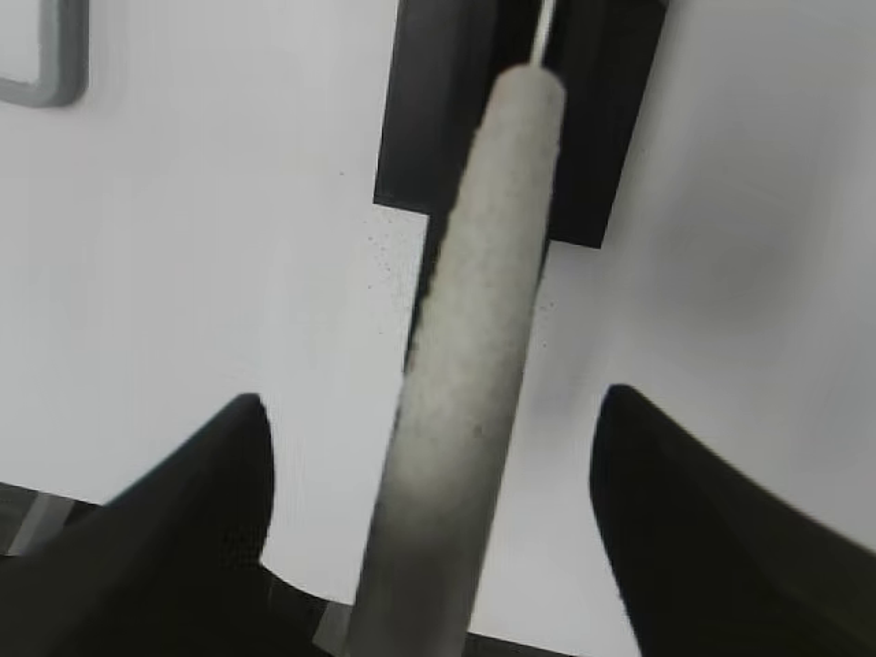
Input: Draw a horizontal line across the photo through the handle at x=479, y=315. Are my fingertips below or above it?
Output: Below
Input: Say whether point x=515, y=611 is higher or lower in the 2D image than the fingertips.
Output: Lower
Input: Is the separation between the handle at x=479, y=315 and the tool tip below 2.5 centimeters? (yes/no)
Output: No
